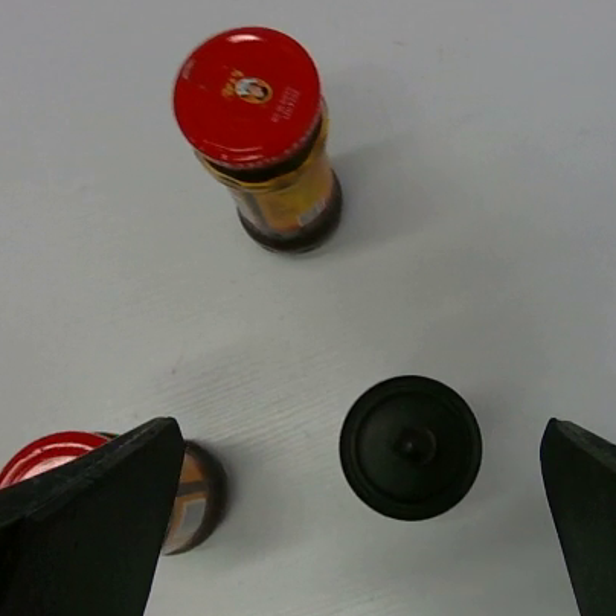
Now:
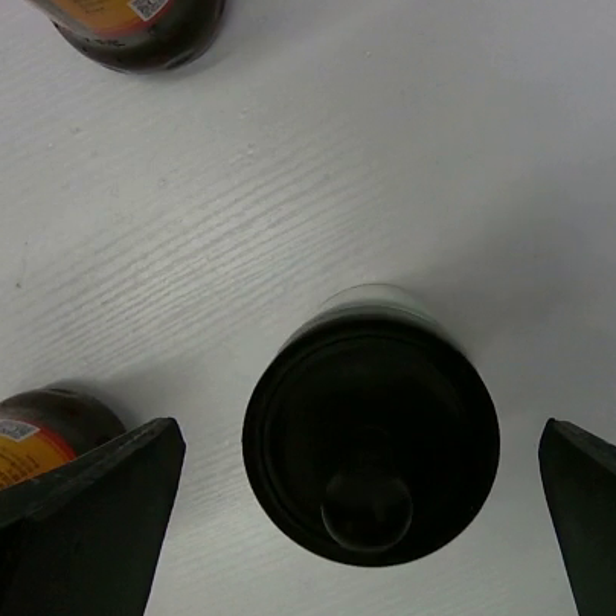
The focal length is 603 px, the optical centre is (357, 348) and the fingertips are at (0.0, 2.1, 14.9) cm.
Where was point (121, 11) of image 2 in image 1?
[291, 220]
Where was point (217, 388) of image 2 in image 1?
[293, 455]
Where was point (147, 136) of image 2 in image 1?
[276, 289]
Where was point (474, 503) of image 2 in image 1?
[467, 481]
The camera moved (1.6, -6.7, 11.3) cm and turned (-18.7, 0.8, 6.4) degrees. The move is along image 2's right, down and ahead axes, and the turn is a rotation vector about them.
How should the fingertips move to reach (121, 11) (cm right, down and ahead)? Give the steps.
Match in image 1: (291, 220)
Lens distortion: small
Without the rotation = (291, 220) rotated by (18.7, -0.8, -6.4) degrees = (245, 1)
Shift in x = 245 − 121 = 124 px
Pixels from centre = 245 − 357 = -112 px
Depth = (focal length × move right − pixels from centre × move ahead) / shift = (603 × 1.6 − (-112) × 11.3) / 124 = (964.8 − (-1265.6)) / 124 = 2230.4 / 124 = 18.0 cm
Right of the camera ≈ -7.2 cm
Down from the camera ≈ -10.2 cm
Offset = (right, down, depth) − fingertips = (-7.2, -10.2, 18.0) − (0.0, 2.1, 14.9) = (-7.2, -12.3, 3.1) cm
Would closing now pinch that exact spot? no
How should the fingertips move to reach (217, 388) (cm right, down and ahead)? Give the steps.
Match in image 1: (293, 455)
Lens distortion: small
Without the rotation = (293, 455) rotated by (18.7, -0.8, -6.4) degrees = (286, 264)
Shift in y = 264 − 388 = -124 px
Pixels from centre = 264 − 348 = -84 px
Depth = (focal length × move down − pixels from centre × move ahead) / shift = (603 × (-6.7) − (-84) × 11.3) / (-124) = (-4040.1 − (-949.2)) / (-124) = -3090.9 / (-124) = 24.9 cm
Right of the camera = (x − centre x) × depth / focal length = (217 − 357) × 24.9 / 603 = -5.8 cm
Down from the camera = (y − centre y) × depth / focal length = (388 − 348) × 24.9 / 603 = 1.7 cm
Offset = (right, down, depth) − fingertips = (-5.8, 1.7, 24.9) − (0.0, 2.1, 14.9) = (-5.8, -0.4, 10.0) cm
Would closing now pinch that exact spot? no
